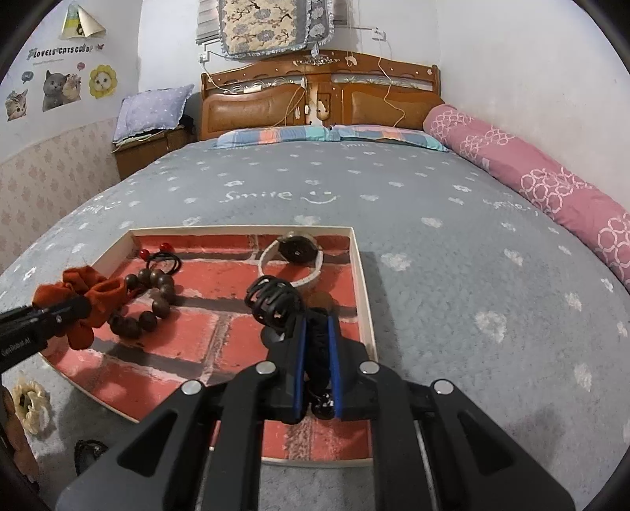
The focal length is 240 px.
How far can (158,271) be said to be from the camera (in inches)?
9.09

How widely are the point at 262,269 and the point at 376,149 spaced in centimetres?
93.6

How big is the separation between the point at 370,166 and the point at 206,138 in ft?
4.45

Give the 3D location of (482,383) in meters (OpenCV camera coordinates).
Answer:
(0.131, 0.099, 0.139)

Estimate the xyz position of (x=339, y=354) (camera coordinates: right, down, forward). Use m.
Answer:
(0.008, 0.035, 0.083)

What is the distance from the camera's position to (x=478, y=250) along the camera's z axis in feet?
0.96

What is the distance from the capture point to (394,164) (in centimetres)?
73.4

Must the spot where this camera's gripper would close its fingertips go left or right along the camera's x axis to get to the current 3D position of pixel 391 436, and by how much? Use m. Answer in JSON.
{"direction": "right", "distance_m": 0.017}

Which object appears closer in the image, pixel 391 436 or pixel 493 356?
pixel 391 436

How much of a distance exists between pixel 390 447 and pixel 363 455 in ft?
0.34

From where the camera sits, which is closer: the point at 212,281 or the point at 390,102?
the point at 212,281

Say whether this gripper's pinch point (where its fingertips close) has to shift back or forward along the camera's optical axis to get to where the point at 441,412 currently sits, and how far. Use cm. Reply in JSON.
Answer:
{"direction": "back", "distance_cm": 7.9}

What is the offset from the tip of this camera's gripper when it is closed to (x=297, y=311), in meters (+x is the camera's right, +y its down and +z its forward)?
(-0.013, -0.002, 0.022)

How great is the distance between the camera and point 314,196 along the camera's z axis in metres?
0.46

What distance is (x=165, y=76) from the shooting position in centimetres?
130.7

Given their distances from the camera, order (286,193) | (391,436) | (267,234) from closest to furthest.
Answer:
(391,436) < (267,234) < (286,193)

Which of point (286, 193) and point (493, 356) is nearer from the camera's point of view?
point (493, 356)

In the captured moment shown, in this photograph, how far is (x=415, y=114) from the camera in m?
1.32

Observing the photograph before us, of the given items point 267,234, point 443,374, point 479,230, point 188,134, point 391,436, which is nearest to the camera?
point 391,436

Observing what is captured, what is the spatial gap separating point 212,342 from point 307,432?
10.7 cm

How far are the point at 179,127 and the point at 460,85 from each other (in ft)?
6.35

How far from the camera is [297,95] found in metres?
1.36

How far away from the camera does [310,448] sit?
11.6 centimetres

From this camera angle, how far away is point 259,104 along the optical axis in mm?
1378

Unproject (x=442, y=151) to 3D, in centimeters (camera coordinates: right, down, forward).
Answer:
(67.2, -56.5, 107.4)

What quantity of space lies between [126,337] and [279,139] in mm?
1185

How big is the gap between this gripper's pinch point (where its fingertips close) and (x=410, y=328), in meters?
0.11
